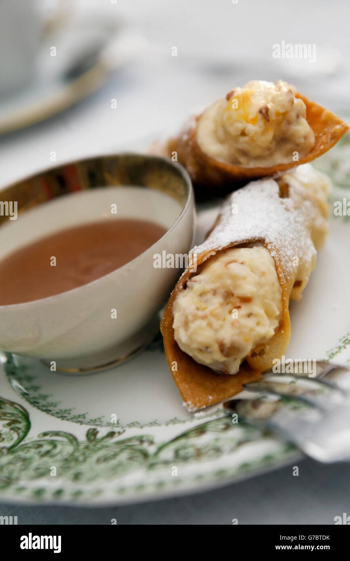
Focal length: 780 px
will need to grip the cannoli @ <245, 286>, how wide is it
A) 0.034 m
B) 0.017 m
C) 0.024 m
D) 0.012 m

A

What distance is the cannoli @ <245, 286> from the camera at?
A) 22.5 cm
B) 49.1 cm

A

